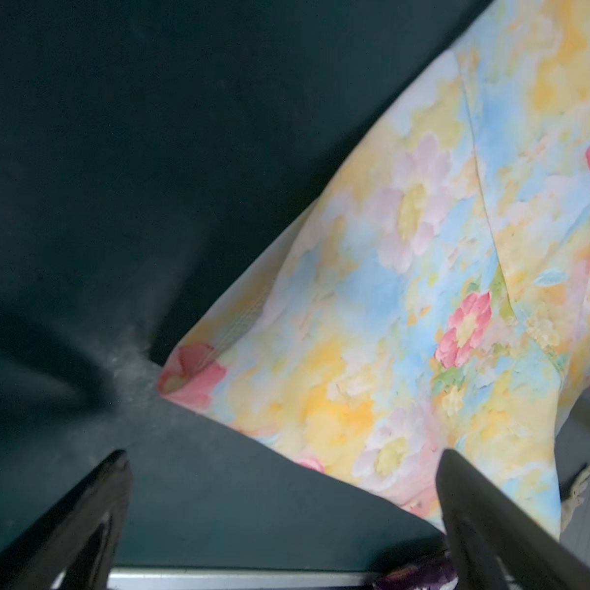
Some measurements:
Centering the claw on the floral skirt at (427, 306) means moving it 7 centimetres to the right and 1 centimetre up.
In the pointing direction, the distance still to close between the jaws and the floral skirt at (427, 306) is 7 centimetres.
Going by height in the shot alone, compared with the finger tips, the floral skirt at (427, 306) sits higher.
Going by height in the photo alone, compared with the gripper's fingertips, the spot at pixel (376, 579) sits lower.
